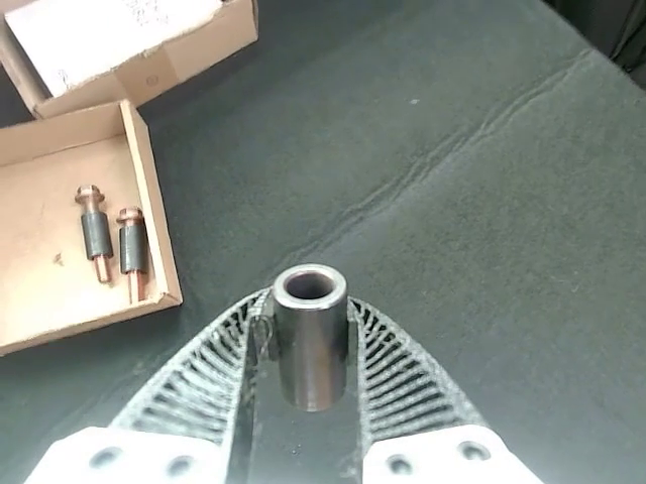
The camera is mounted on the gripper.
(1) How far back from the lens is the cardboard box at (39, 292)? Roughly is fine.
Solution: around 334mm
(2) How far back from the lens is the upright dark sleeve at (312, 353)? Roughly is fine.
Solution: around 119mm
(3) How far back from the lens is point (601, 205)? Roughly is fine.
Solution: around 354mm
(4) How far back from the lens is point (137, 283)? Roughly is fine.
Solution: around 326mm
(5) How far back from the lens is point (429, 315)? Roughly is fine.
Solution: around 330mm
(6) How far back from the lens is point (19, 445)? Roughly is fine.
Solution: around 308mm
